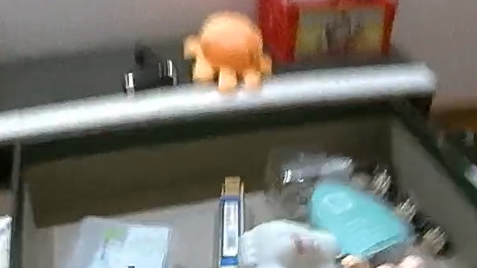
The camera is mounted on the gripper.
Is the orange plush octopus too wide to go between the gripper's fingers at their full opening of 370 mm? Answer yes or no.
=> no
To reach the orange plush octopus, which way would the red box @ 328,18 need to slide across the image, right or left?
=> left
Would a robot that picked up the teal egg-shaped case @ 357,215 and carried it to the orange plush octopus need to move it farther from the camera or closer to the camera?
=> farther
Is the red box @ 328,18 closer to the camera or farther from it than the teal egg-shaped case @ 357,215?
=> farther
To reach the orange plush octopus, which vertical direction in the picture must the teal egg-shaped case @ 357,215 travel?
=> up
